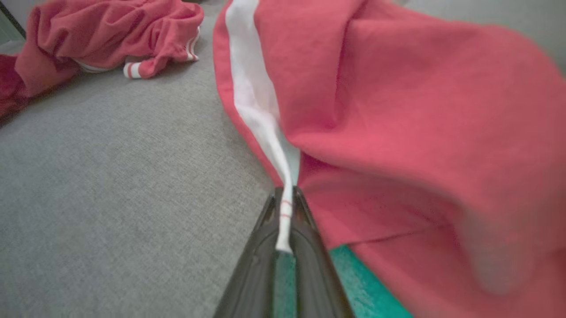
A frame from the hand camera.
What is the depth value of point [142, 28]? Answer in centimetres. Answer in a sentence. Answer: The distance from the camera to point [142, 28] is 20.2 centimetres.
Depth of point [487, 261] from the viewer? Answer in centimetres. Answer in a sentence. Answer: Seen from the camera, point [487, 261] lies at a depth of 7.5 centimetres.
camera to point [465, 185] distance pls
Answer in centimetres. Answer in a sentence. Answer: Looking through the camera, point [465, 185] is about 7.1 centimetres away.
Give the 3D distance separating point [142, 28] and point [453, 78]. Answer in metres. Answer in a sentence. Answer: From point [142, 28] to point [453, 78] it is 0.256 metres.
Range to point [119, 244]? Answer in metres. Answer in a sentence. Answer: The camera is separated from point [119, 244] by 0.109 metres.
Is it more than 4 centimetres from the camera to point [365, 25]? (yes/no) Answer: Yes
